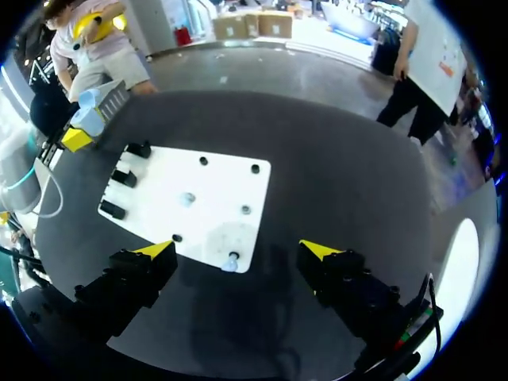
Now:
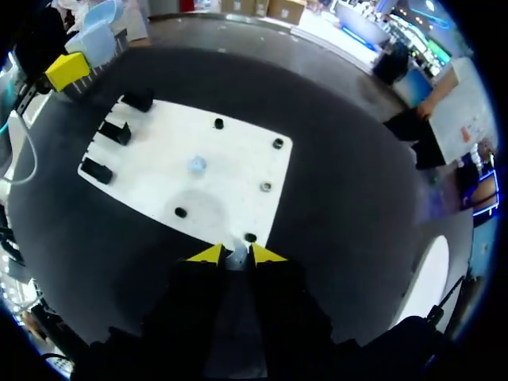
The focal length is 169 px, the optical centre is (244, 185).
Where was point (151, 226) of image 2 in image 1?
hidden
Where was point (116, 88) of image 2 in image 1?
[122, 137]
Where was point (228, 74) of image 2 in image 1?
[212, 111]
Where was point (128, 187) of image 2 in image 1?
[137, 221]
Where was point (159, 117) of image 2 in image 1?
[157, 161]
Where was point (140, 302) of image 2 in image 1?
[149, 313]
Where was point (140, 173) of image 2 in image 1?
[146, 208]
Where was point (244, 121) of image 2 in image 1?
[226, 154]
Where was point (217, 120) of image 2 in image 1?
[201, 158]
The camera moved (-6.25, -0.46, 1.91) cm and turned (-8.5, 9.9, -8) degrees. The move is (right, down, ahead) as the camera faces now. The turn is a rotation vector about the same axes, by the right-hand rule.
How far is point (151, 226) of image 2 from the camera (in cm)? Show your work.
Match in image 1: hidden, so can't triangulate
Estimated depth ≈ 17.4 cm
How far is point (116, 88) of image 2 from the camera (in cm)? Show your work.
Match in image 1: (122, 137)
Lens distortion: too large to triangulate
Estimated depth ≈ 21.9 cm
